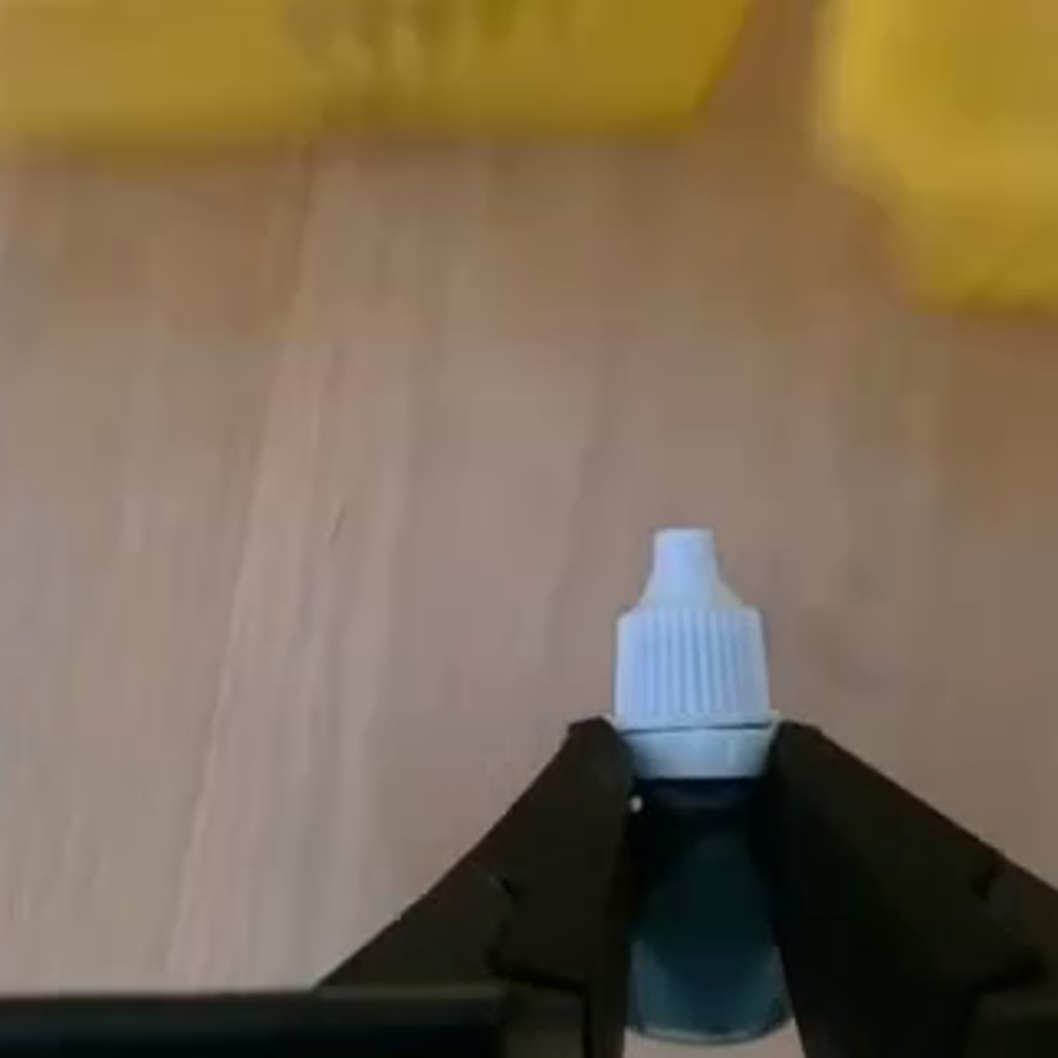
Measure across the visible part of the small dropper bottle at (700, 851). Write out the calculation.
Real size ≈ 4.9 cm
Endpoints: (689, 529), (708, 1042)
Size in pixels = √((708 - 689)² + (1042 - 529)²) = 513 px
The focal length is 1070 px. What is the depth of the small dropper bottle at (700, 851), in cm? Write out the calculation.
Distance = focal length · real size / size in pixels = 1070 · 4.9 / 513 = 10.2 cm
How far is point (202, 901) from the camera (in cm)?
14.8
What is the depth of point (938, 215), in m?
0.09
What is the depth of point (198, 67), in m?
0.13
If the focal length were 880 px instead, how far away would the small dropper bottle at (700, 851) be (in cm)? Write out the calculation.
Distance = focal length · real size / size in pixels = 880 · 4.9 / 513 = 8.4 cm
